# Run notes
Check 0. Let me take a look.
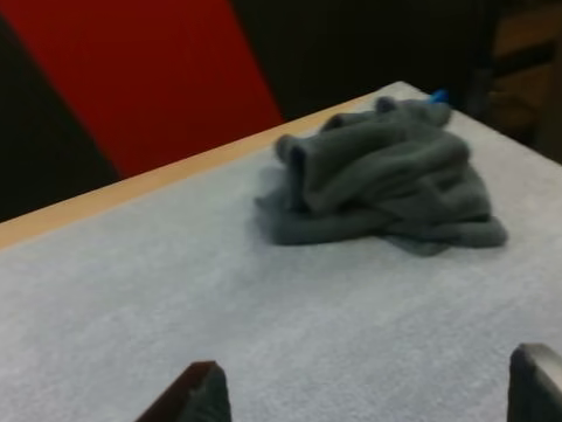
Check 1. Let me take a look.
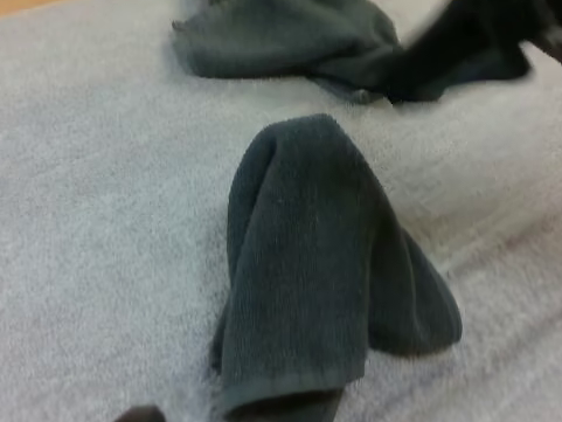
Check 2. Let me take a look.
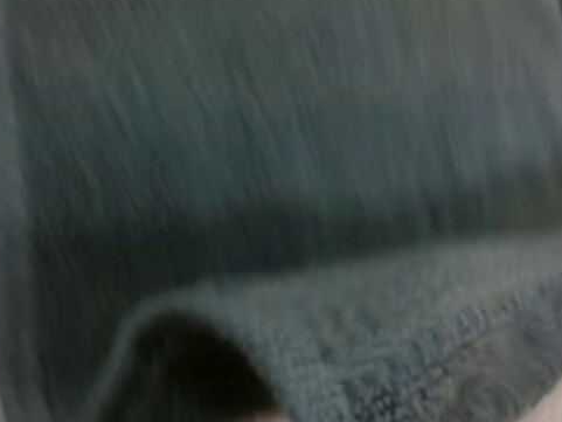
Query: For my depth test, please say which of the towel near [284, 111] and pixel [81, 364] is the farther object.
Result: The towel near [284, 111] is the more distant one.
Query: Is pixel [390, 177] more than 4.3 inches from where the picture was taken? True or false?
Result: True.
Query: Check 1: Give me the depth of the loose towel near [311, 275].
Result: Somewhere near 15.5 inches.
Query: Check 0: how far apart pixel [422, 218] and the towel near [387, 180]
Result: Close to 1.9 inches.
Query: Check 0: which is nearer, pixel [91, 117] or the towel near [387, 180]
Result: Should be the towel near [387, 180].
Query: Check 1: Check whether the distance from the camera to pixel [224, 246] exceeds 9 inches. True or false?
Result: True.
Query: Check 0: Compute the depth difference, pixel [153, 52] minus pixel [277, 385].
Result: By about 19.2 inches.
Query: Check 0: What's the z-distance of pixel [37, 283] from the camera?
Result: I'd estimate 25.4 inches.
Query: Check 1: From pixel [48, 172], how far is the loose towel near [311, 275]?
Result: It comes to 9.4 inches.
